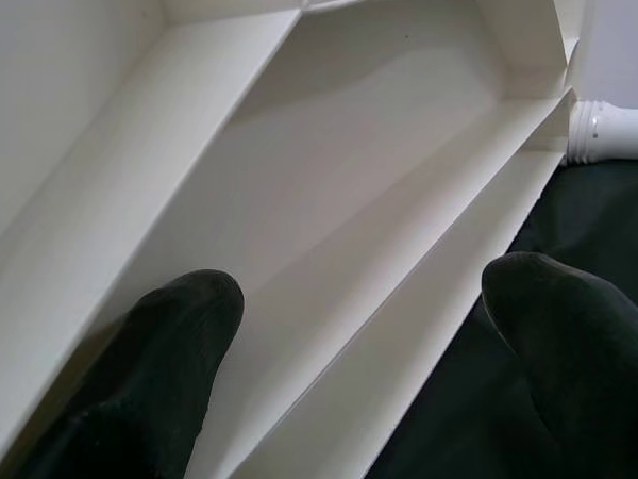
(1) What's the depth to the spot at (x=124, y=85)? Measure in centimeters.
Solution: About 8.4 centimeters
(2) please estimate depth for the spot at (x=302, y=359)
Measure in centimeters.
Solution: About 11.3 centimeters
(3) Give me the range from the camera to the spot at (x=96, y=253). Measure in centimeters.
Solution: About 6.7 centimeters
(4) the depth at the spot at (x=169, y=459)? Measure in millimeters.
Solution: About 67 millimeters
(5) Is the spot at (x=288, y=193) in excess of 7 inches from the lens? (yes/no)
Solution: No
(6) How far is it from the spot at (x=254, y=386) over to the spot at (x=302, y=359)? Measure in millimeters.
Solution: About 15 millimeters
